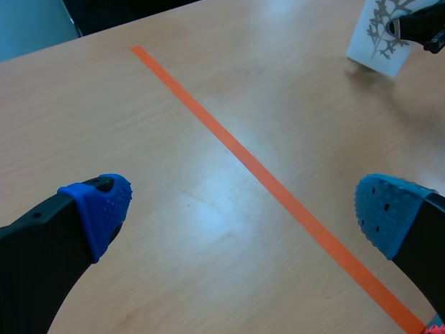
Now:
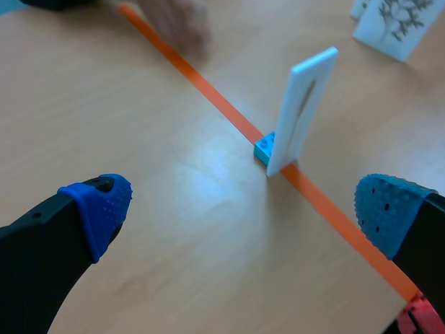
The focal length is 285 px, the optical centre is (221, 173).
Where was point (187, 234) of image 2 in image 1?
[191, 266]
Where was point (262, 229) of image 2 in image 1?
[265, 262]
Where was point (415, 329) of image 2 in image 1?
out of view
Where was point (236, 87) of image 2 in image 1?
[241, 123]
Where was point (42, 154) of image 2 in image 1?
[53, 183]
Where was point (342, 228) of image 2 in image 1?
[344, 262]
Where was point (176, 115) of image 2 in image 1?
[182, 149]
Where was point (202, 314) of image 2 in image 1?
out of view
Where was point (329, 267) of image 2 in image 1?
[333, 302]
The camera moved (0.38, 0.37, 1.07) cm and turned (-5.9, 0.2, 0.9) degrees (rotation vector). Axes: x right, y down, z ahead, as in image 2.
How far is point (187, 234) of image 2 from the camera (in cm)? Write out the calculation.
Same point in image 1: (191, 266)
Lens distortion: small
Corrected for the turn = (191, 266) rotated by (5.9, -0.2, -0.9) degrees = (192, 235)
Shift in x = 192 - 187 = 5 px, too small to triangulate
Depth by eye ~ 29.0 cm
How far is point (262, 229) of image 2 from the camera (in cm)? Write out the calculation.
Same point in image 1: (265, 262)
Lens distortion: small
Corrected for the turn = (265, 262) rotated by (5.9, -0.2, -0.9) degrees = (264, 230)
Shift in x = 264 - 262 = 2 px, too small to triangulate
Depth by eye ~ 29.4 cm
